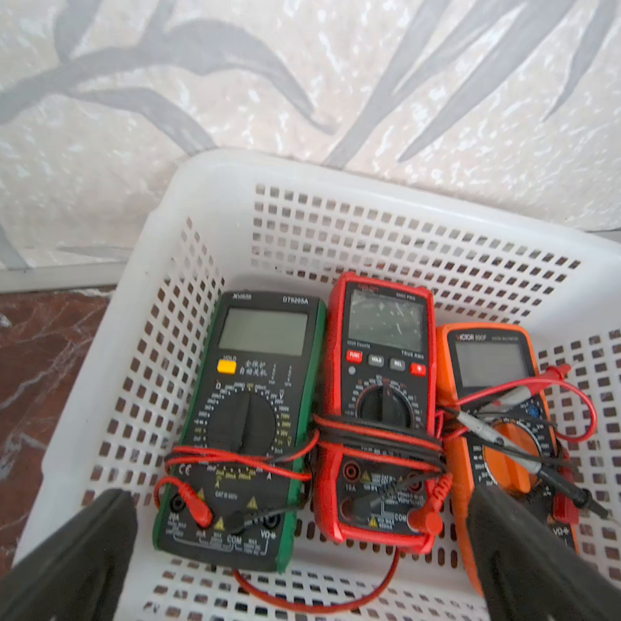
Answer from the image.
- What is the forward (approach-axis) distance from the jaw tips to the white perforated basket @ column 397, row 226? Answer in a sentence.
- Only counting the approach direction, the white perforated basket @ column 397, row 226 is forward of the fingertip plane by 7.7 in.
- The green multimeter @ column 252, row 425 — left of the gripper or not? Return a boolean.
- true
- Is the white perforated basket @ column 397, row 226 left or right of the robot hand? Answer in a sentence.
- To line up with the white perforated basket @ column 397, row 226, the gripper must shift right.
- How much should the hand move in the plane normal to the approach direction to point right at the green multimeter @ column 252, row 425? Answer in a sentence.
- The gripper should go 1.2 in to the left and 2.9 in down.
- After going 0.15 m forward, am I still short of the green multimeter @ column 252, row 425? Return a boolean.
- false
